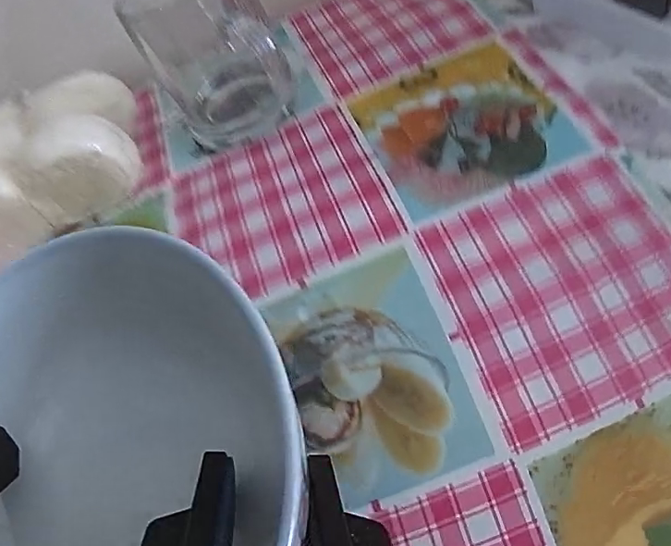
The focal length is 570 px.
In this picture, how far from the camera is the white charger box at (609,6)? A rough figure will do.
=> About 32 centimeters.
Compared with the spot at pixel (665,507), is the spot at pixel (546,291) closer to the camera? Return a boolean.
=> False
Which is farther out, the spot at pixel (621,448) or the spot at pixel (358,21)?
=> The spot at pixel (358,21).
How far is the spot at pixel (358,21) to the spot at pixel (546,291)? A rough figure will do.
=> About 26 centimeters.
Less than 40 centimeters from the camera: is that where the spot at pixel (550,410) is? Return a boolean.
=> True
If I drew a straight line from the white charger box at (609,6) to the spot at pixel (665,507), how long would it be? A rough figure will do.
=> About 30 centimeters.
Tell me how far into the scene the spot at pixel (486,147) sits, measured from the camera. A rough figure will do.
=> About 31 centimeters.
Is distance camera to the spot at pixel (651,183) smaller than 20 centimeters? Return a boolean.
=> False
